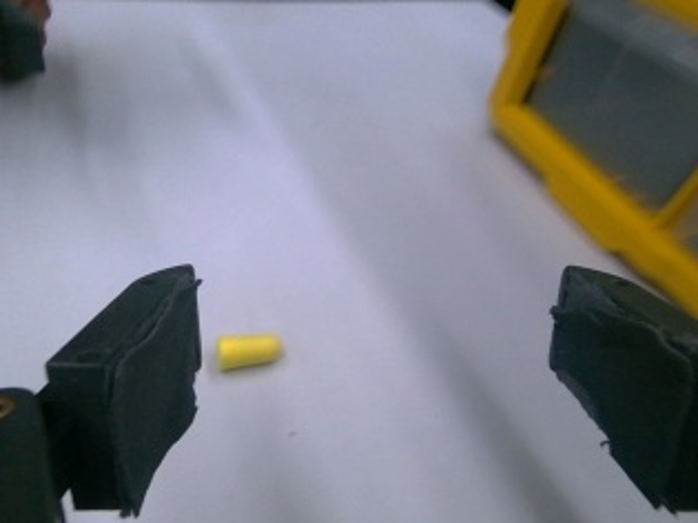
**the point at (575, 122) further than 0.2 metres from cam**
yep

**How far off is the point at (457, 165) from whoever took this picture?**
roughly 0.302 metres

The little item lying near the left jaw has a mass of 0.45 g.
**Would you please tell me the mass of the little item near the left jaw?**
0.45 g

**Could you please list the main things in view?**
Small yellow cylinder, yellow-framed grey panel, dark gripper fingers, white surface

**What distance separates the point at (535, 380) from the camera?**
roughly 0.203 metres

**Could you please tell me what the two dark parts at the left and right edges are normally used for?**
Gripping and holding objects

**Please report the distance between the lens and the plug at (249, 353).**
roughly 0.178 metres

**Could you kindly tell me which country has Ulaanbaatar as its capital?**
Mongolia

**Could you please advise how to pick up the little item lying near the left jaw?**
Close the jaws slowly around its sides and squeeze gently, as it may be soft or roll away.

